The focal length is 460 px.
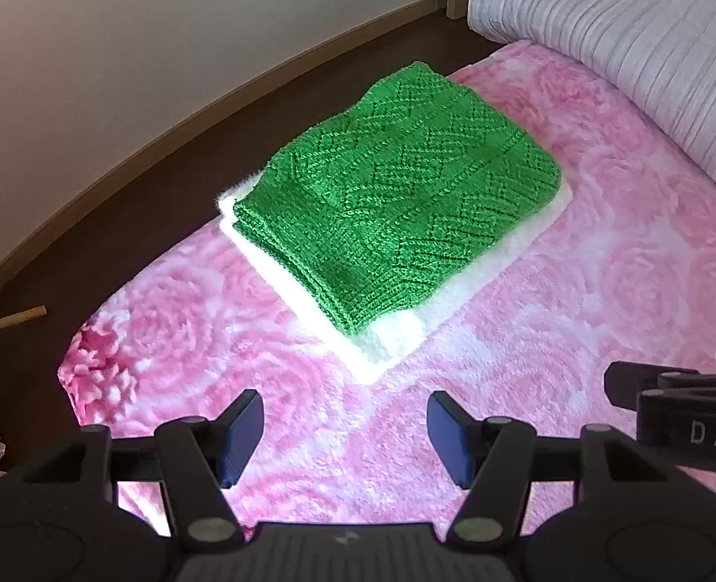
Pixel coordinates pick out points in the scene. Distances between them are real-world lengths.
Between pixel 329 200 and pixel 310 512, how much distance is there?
273 millimetres

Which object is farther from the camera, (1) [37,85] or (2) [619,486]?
(1) [37,85]

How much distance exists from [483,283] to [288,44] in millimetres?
1151

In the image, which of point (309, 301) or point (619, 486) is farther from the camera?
point (309, 301)

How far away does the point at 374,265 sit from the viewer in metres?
0.375

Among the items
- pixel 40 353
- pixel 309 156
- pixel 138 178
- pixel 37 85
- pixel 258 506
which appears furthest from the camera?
pixel 138 178

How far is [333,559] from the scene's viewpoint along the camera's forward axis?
0.054 metres

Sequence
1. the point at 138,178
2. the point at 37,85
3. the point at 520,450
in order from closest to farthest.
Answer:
the point at 520,450, the point at 37,85, the point at 138,178

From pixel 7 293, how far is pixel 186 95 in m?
0.825

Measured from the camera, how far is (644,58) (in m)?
0.503

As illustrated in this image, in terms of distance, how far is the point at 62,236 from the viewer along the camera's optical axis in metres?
1.167

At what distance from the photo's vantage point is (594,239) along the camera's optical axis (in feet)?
1.535

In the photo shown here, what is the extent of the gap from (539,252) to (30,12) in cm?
106.5

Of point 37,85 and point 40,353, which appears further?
point 40,353

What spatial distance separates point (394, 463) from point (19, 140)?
112.7 cm

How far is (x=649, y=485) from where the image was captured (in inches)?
2.49

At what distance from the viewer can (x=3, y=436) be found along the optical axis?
0.896m

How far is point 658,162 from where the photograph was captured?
0.523 m

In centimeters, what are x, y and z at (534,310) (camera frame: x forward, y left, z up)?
(42.9, -17.5, -1.9)

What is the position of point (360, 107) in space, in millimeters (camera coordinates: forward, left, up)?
(471, -3, 201)

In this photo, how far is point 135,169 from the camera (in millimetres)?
1206

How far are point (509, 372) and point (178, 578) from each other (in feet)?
1.278

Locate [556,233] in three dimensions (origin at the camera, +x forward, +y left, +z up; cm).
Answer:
(47.0, -22.1, 6.3)
